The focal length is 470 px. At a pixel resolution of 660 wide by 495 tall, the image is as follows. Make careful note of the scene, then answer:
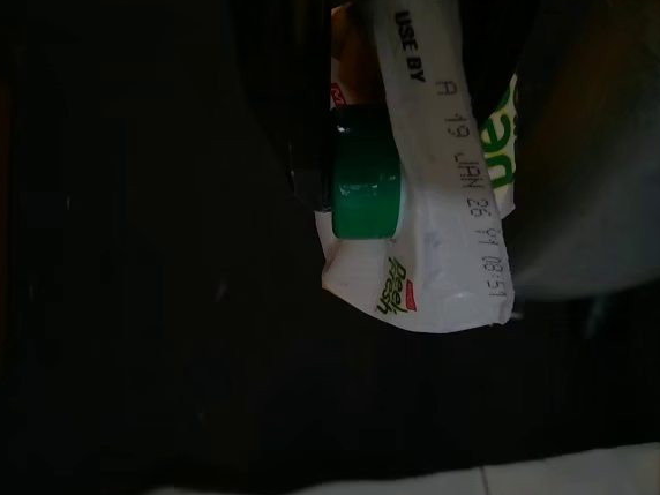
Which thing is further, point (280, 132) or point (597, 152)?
point (597, 152)

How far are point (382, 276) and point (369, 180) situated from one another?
0.03m

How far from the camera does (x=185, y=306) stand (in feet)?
1.79

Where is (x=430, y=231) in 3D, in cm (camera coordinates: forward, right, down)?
(8.2, 1.8, -0.3)

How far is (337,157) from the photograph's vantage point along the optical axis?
0.268ft

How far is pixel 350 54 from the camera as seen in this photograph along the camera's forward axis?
0.290 ft

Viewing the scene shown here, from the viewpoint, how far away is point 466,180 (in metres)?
0.07

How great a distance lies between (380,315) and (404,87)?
2.33 inches

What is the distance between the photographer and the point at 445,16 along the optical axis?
2.64 inches

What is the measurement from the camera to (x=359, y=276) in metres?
0.11

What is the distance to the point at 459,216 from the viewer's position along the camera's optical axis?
0.08 metres

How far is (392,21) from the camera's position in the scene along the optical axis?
0.07m

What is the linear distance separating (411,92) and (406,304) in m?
0.05

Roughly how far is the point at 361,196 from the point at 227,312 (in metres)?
0.48

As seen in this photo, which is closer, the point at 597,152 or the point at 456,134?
the point at 456,134

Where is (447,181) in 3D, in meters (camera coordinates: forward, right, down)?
(0.076, 0.019, -0.011)

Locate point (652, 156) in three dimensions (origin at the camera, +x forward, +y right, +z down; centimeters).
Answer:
(20.8, 14.3, -4.0)

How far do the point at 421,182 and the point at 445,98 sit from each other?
0.01 metres

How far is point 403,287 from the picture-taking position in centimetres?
9.9
